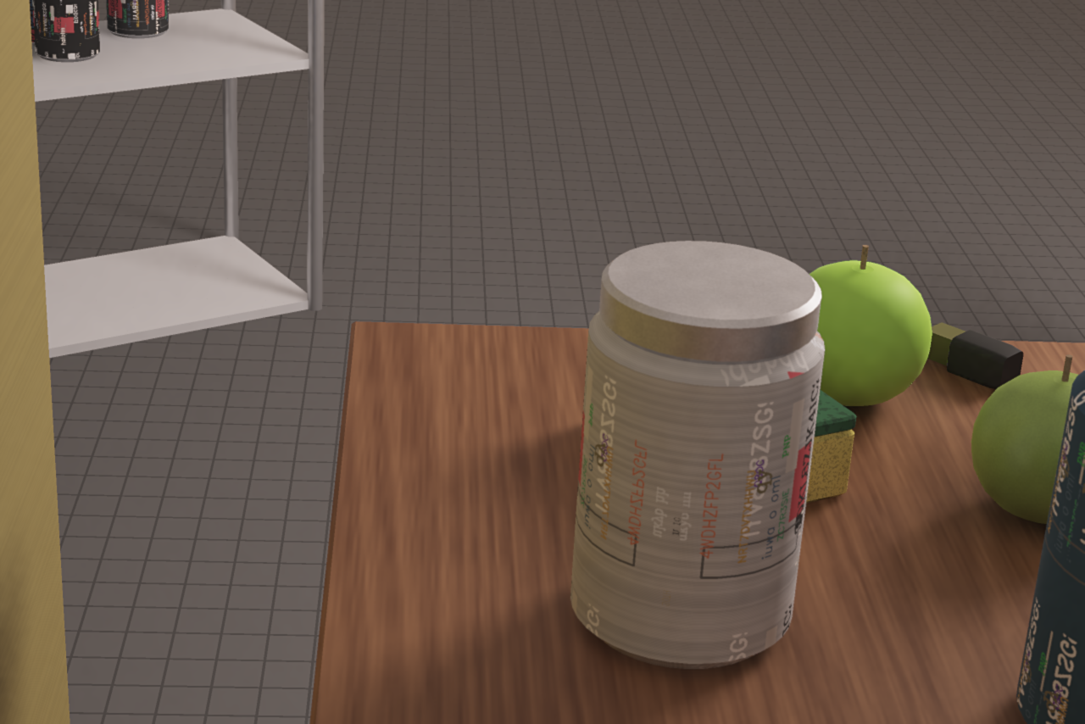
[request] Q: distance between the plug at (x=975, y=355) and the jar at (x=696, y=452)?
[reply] 0.290 m
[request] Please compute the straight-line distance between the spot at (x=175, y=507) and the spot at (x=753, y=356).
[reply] 1.481 m
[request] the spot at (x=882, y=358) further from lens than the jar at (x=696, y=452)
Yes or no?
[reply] Yes
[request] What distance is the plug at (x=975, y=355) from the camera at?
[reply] 0.859 m
